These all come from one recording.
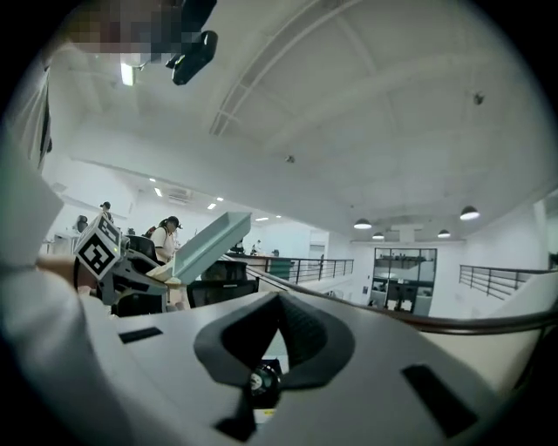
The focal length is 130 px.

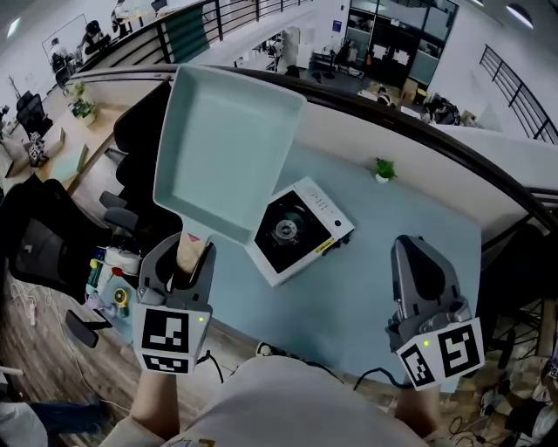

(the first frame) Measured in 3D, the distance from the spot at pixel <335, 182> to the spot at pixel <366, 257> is 4.34 m.
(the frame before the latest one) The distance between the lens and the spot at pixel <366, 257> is 5.75 m.
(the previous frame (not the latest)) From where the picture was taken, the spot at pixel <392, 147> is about 2.06 m away.
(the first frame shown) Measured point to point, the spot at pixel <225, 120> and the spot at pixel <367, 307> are 3.11 m apart.
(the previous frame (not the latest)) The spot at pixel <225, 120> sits 1.95 m from the camera.
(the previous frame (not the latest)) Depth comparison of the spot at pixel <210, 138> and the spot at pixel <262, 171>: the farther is the spot at pixel <262, 171>.
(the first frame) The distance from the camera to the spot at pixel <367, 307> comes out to 0.54 m.
